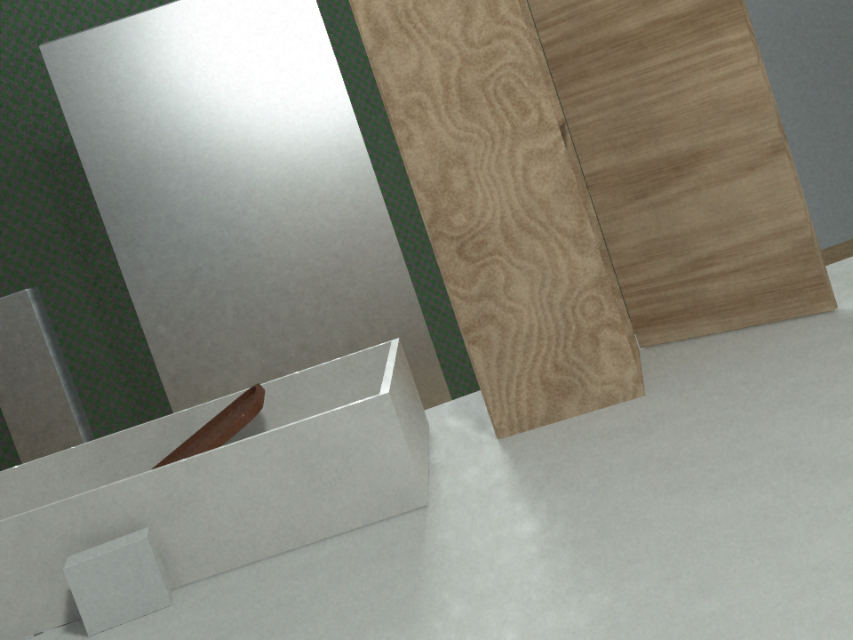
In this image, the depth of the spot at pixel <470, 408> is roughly 1.79 metres.
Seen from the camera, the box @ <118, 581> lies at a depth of 1.31 metres.
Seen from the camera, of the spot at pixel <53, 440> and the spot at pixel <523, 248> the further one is the spot at pixel <53, 440>.
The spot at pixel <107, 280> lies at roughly 4.68 metres from the camera.
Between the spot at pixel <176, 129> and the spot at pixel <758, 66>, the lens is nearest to the spot at pixel <758, 66>.
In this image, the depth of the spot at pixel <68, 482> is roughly 1.77 metres.
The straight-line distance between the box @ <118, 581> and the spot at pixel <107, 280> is 3.48 metres.
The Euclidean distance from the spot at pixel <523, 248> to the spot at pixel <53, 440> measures 2.24 metres.
